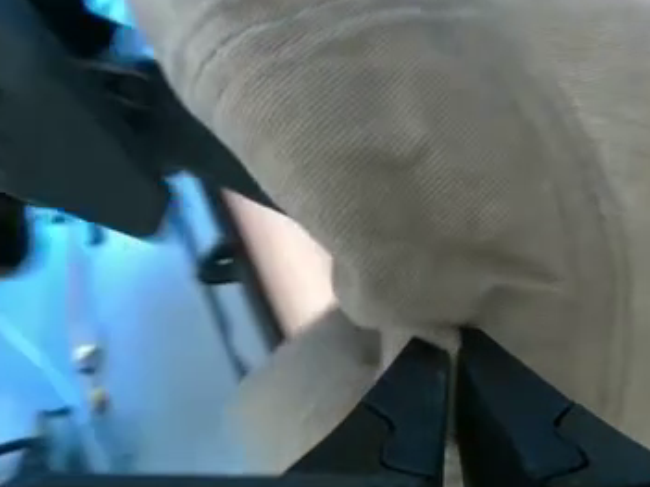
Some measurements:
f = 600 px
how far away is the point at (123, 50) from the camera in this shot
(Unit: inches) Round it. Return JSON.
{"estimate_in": 8}
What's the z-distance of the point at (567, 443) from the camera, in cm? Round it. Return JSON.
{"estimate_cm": 6}
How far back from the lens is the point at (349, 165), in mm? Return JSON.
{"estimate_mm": 104}
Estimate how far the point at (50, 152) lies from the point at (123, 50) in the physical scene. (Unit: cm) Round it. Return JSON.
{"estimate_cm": 8}
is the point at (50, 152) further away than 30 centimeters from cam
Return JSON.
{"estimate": false}
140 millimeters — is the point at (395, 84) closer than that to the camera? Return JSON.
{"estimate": true}
